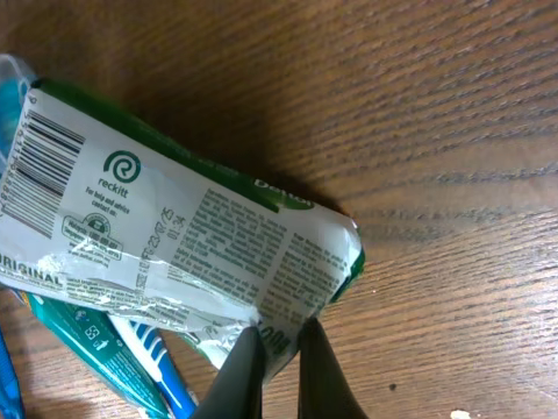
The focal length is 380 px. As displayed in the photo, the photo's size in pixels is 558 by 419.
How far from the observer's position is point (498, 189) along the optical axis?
0.322 ft

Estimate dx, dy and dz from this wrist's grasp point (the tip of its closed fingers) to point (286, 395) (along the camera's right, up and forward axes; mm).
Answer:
(6, -28, 33)

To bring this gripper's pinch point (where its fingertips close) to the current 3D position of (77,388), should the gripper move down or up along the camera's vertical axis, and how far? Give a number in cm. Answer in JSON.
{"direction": "down", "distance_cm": 3.8}

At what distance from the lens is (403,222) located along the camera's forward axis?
0.345 feet

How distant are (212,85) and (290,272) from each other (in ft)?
0.186

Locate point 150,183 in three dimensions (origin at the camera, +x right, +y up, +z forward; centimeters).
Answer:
(-3.0, 0.6, 8.7)

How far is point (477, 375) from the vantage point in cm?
11.2

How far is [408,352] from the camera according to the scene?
11.5 centimetres

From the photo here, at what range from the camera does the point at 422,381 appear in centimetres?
11.7

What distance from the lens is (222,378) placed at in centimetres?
6.7

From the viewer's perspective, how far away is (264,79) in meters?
0.103

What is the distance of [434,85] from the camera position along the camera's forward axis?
95 millimetres

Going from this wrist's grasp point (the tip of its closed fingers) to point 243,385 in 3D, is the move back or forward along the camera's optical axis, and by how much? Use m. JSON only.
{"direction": "back", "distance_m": 0.030}

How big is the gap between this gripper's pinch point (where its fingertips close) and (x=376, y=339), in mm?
40

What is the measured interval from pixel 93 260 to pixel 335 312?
71 millimetres

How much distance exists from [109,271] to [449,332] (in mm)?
95

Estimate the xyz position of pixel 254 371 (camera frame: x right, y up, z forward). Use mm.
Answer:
(-5, -31, 73)

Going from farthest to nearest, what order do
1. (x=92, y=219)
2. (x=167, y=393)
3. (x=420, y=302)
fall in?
(x=167, y=393), (x=420, y=302), (x=92, y=219)

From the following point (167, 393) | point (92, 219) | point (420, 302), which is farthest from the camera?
point (167, 393)

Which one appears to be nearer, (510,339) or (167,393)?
(510,339)

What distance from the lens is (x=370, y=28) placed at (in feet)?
0.310

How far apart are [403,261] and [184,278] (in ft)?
0.200

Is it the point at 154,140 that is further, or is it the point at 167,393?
the point at 167,393

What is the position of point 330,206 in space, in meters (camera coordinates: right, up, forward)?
(0.015, 0.001, 0.108)

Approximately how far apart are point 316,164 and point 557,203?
6.1 centimetres

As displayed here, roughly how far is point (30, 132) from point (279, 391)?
0.107 m
